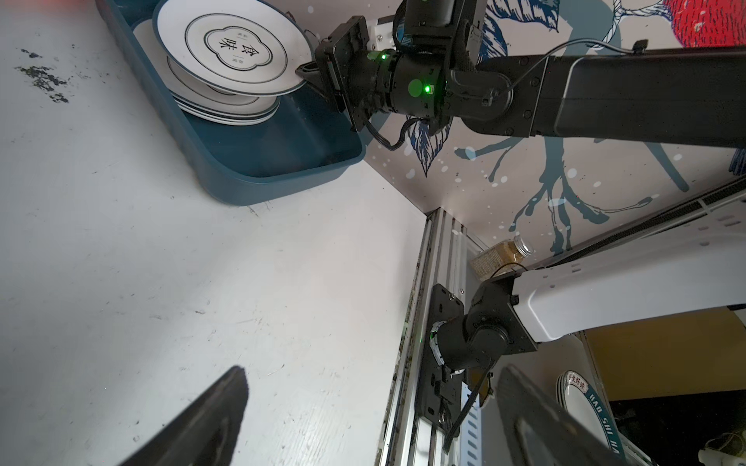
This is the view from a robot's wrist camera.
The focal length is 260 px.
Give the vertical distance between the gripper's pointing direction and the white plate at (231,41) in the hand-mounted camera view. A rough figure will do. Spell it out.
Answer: up: fourteen centimetres
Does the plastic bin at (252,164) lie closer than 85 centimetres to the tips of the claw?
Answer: yes
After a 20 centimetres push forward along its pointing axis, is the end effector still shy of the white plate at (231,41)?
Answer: yes
